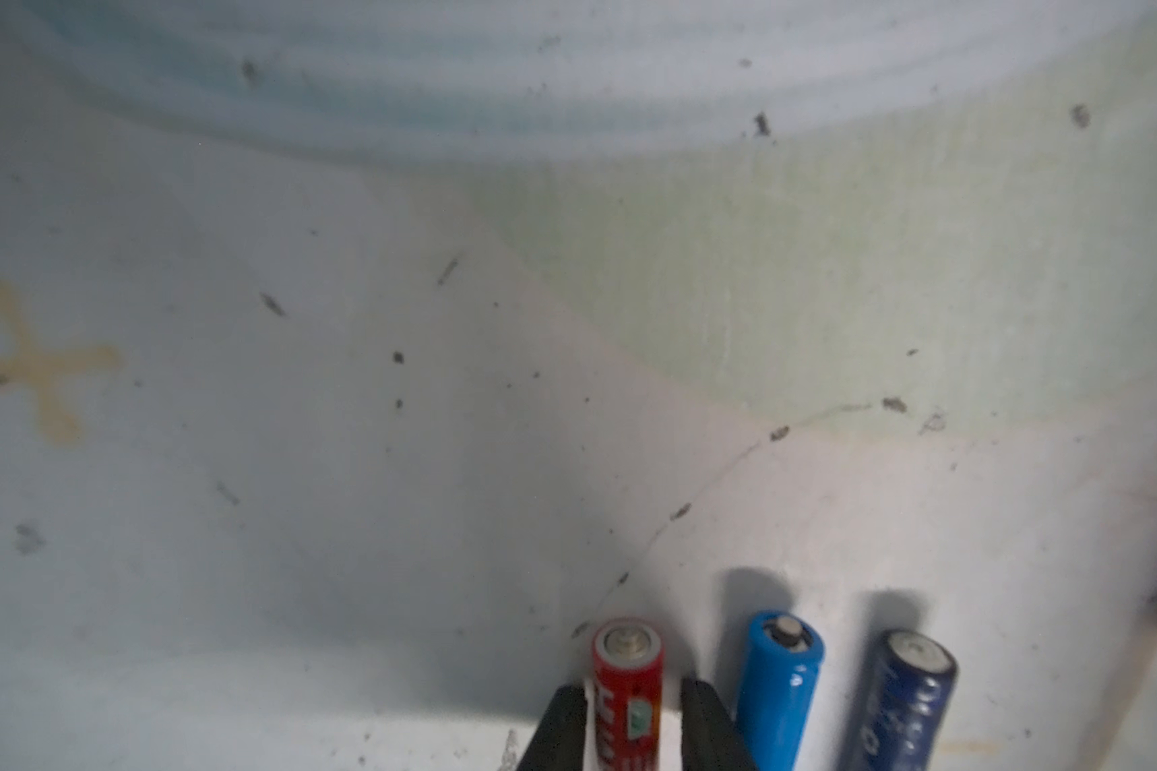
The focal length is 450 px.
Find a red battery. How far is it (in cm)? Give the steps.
Pixel: (627, 641)
Opposite edges: (595, 713), (660, 713)
Size in pixels = 660 − 595 = 65 px
Physical size ≈ 1.2 cm
Distance from the camera = focal length × physical size ÷ size in pixels = 450 × 1.2 ÷ 65 = 8.3 cm
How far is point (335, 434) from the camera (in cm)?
7.7
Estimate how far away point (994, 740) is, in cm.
10.5
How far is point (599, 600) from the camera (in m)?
0.089
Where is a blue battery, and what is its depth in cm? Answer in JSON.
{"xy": [784, 644], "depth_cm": 8.5}
